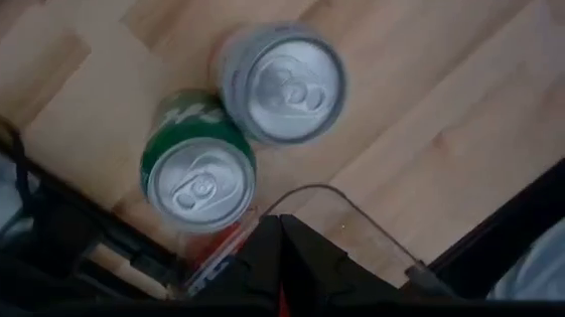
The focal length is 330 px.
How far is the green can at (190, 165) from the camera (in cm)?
17.4
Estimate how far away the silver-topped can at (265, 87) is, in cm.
16.4
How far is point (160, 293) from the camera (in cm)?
33.6
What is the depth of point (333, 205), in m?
0.35
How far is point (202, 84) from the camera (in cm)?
27.0
